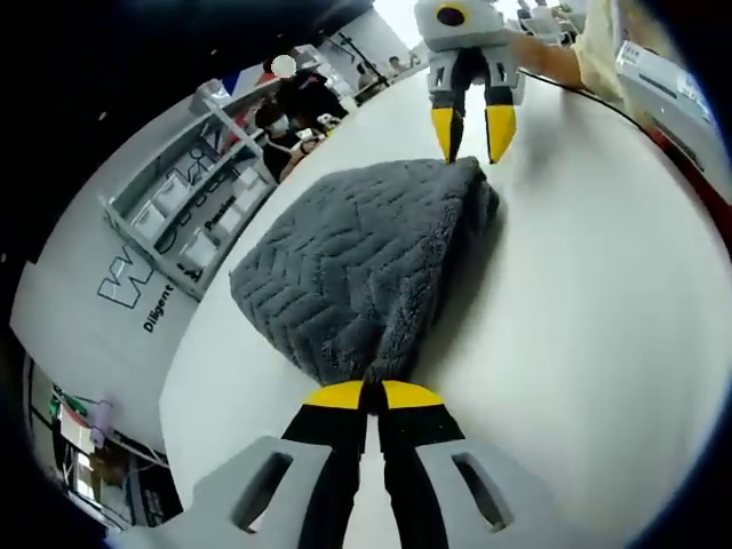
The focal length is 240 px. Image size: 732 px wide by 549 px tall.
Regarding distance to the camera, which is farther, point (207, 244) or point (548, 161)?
point (207, 244)

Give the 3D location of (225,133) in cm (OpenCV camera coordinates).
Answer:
(-197.3, -193.3, 245.3)

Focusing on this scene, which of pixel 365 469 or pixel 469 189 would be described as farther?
pixel 469 189

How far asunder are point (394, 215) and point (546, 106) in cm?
31.2

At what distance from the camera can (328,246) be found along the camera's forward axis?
0.530 ft

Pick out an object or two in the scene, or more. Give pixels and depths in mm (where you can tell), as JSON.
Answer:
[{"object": "grey plush towel", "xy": [355, 269], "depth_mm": 145}, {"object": "white table", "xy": [595, 343]}, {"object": "lettered white panel", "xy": [126, 286]}]

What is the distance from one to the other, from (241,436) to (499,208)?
13.54 inches

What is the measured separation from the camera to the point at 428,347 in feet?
0.48

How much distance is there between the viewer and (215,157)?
7.745ft

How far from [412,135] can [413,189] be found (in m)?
0.32

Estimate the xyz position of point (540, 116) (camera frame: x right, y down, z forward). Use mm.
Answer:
(225, -211, 209)

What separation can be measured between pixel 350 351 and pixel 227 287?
1.972 ft

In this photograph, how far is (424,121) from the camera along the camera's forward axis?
0.42 m

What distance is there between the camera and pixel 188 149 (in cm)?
205.1

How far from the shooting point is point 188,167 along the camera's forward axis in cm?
207.3

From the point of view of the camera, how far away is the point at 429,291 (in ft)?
0.42

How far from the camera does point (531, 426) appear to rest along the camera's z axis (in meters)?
0.08

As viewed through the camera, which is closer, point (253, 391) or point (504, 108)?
point (504, 108)
